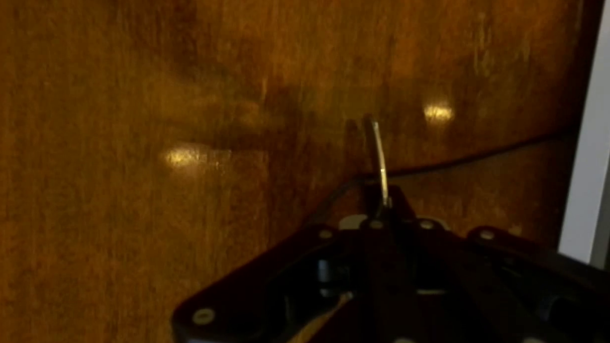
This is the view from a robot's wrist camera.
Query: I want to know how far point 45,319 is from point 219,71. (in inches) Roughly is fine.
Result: 6 inches
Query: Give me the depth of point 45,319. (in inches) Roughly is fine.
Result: 7 inches
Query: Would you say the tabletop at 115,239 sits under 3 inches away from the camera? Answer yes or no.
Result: no
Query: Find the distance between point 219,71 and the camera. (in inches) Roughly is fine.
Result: 7 inches
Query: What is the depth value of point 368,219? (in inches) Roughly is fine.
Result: 5 inches
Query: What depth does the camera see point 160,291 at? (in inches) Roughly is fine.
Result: 7 inches
